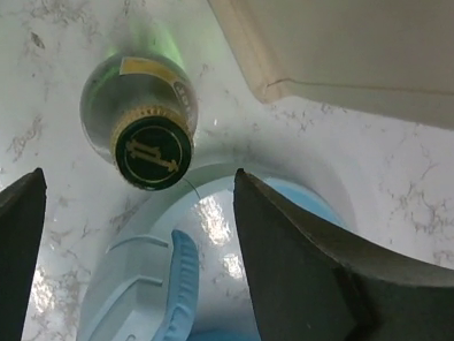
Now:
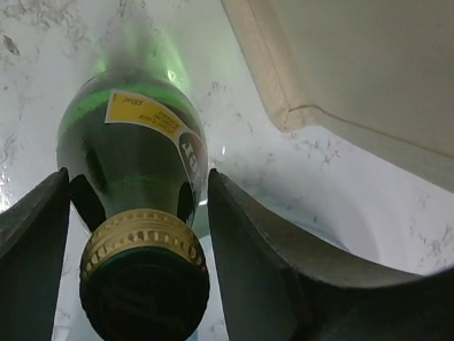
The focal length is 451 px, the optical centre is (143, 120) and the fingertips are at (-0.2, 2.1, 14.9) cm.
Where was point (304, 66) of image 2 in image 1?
[275, 44]
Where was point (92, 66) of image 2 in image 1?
[103, 54]
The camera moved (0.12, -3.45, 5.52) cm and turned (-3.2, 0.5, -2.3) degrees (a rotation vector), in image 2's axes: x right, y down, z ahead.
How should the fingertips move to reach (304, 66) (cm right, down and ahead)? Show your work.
Match in image 1: (275, 44)
Lens distortion: small
With the camera's turn undone = (275, 44) rotated by (3.2, -0.5, 2.3) degrees = (276, 23)
Shift in y = 23 − 66 = -43 px
Pixels from centre = 23 − 120 = -97 px
Depth = (focal length × move down − pixels from centre × move ahead) / shift = (451 × (-3.45) − (-97) × 5.52) / (-43) = (-1555.95 − (-535.44)) / (-43) = -1020.51 / (-43) = 23.7 cm
Right of the camera = (x − centre x) × depth / focal length = (304 − 143) × 23.7 / 451 = 8.5 cm
Down from the camera = (y − centre y) × depth / focal length = (66 − 120) × 23.7 / 451 = -2.8 cm
From the fingertips = (right, down, depth) − fingertips = (8.5, -2.8, 23.7) − (-0.2, 2.1, 14.9) = (8.7, -4.9, 8.8) cm
Would closing now pinch that exact spot? no
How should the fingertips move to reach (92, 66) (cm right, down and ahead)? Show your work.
Match in image 1: (103, 54)
Lens distortion: small
With the camera's turn undone = (103, 54) rotated by (3.2, -0.5, 2.3) degrees = (102, 26)
Shift in y = 26 − 66 = -40 px
Pixels from centre = 26 − 120 = -94 px
Depth = (focal length × move down − pixels from centre × move ahead) / shift = (451 × (-3.45) − (-94) × 5.52) / (-40) = (-1555.95 − (-518.88)) / (-40) = -1037.07 / (-40) = 25.9 cm
Right of the camera = (x − centre x) × depth / focal length = (92 − 143) × 25.9 / 451 = -2.9 cm
Down from the camera = (y − centre y) × depth / focal length = (66 − 120) × 25.9 / 451 = -3.1 cm
From the fingertips = (right, down, depth) − fingertips = (-2.9, -3.1, 25.9) − (-0.2, 2.1, 14.9) = (-2.7, -5.2, 11.0) cm
Would closing now pinch that exact spot? no
